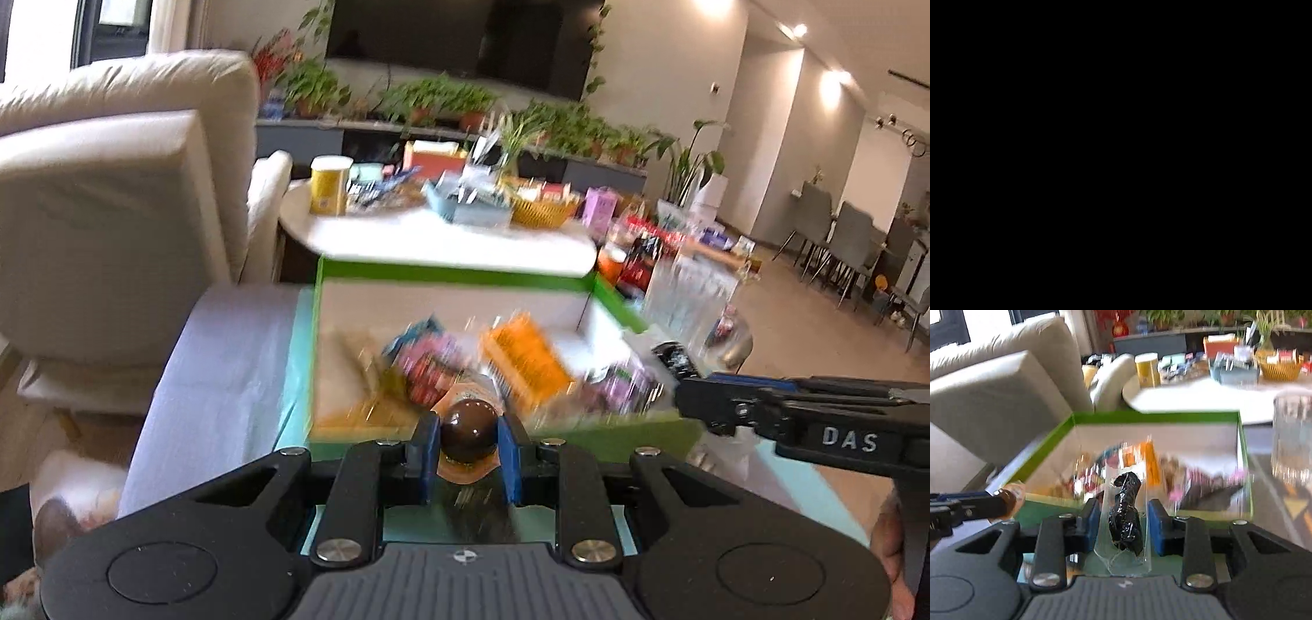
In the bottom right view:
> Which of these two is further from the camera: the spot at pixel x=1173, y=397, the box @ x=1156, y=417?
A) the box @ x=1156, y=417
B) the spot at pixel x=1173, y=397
B) the spot at pixel x=1173, y=397
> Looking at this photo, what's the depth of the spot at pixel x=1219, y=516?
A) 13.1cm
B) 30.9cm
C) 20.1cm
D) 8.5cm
C) 20.1cm
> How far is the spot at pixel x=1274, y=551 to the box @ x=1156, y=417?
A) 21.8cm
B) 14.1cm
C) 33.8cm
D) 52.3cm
C) 33.8cm
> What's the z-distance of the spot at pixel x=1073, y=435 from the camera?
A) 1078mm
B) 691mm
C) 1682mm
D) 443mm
D) 443mm
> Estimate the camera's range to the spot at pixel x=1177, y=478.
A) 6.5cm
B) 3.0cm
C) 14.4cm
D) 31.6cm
D) 31.6cm
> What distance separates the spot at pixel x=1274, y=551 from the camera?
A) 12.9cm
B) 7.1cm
B) 7.1cm
